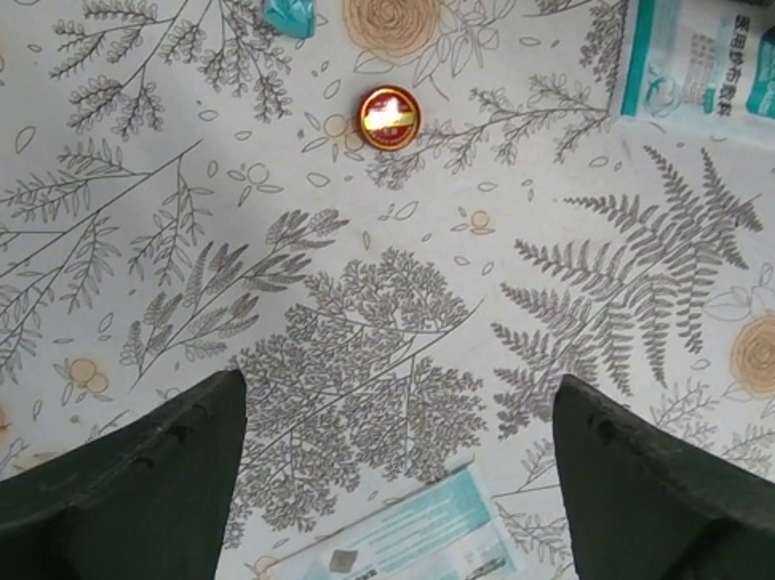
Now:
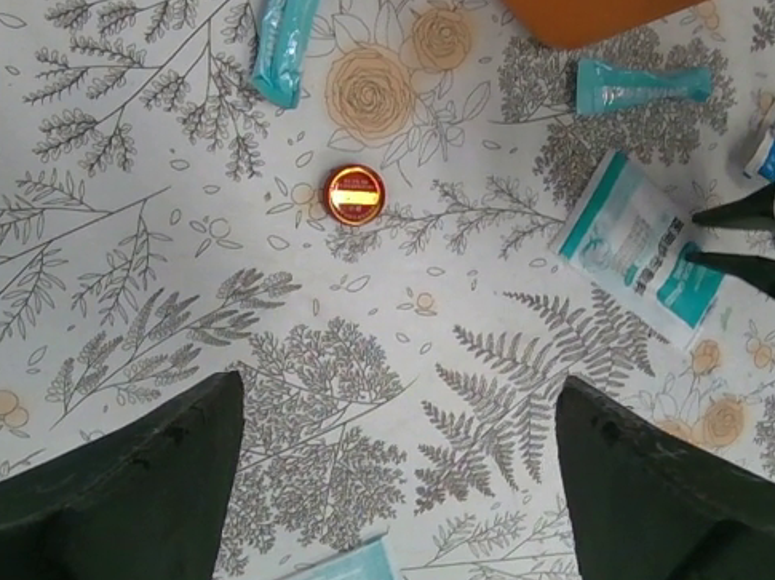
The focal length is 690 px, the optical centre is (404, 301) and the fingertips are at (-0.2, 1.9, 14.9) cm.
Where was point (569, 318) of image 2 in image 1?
[642, 217]
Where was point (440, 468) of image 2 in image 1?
[520, 391]
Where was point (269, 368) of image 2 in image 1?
[328, 308]
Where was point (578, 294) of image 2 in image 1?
[649, 189]
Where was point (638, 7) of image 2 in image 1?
out of view
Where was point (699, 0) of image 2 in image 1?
out of view
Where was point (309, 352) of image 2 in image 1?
[366, 287]
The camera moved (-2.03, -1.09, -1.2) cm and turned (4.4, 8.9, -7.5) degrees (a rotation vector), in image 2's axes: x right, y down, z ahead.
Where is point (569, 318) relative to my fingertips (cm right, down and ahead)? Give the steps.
In image 1: (642, 217)
Lens distortion: small
With the camera's turn undone = (642, 217) rotated by (-4.4, -8.9, 7.5) degrees = (532, 296)
Shift in x = 532 - 569 = -37 px
Pixels from centre = 532 - 404 = 128 px
Depth = (focal length * move right - pixels from centre * move ahead) / shift = (690 * (-2.03) - 128 * (-1.2)) / (-37) = (-1400.7 - (-153.6)) / (-37) = -1247.1 / (-37) = 33.7 cm
Right of the camera = (x - centre x) * depth / focal length = (569 - 404) * 33.7 / 690 = 8.1 cm
Down from the camera = (y - centre y) * depth / focal length = (318 - 301) * 33.7 / 690 = 0.8 cm
From the fingertips = (right, down, depth) - fingertips = (8.1, 0.8, 33.7) - (-0.2, 1.9, 14.9) = (8.3, -1.1, 18.8) cm
Between the fingers? no
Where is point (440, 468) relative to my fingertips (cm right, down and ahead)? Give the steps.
In image 1: (520, 391)
Lens distortion: small
With the camera's turn undone = (520, 391) rotated by (-4.4, -8.9, 7.5) degrees = (397, 451)
Shift in x = 397 - 440 = -43 px
Pixels from centre = 397 - 404 = -7 px
Depth = (focal length * move right - pixels from centre * move ahead) / shift = (690 * (-2.03) - (-7) * (-1.2)) / (-43) = (-1400.7 - 8.4) / (-43) = -1409.1 / (-43) = 32.8 cm
Right of the camera = (x - centre x) * depth / focal length = (440 - 404) * 32.8 / 690 = 1.7 cm
Down from the camera = (y - centre y) * depth / focal length = (468 - 301) * 32.8 / 690 = 7.9 cm
From the fingertips = (right, down, depth) - fingertips = (1.7, 7.9, 32.8) - (-0.2, 1.9, 14.9) = (1.9, 6.0, 17.9) cm
Between the fingers? no
